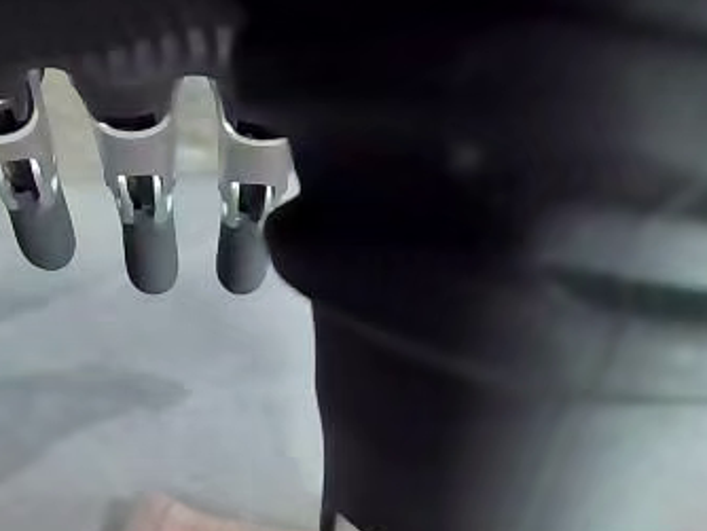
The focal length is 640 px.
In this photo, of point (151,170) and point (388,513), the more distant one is point (151,170).
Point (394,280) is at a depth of 60 millimeters.
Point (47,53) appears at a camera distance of 76 millimeters.
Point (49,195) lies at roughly 142 millimeters from the camera.
